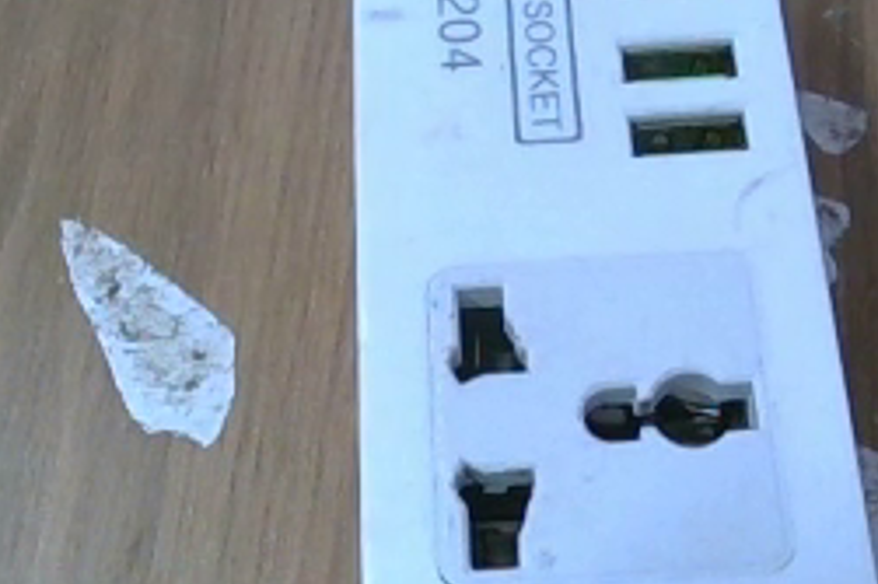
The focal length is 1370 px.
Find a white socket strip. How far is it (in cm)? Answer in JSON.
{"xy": [603, 400], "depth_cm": 13.7}
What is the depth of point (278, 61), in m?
0.189
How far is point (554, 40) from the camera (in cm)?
15.2
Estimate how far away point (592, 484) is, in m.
0.132
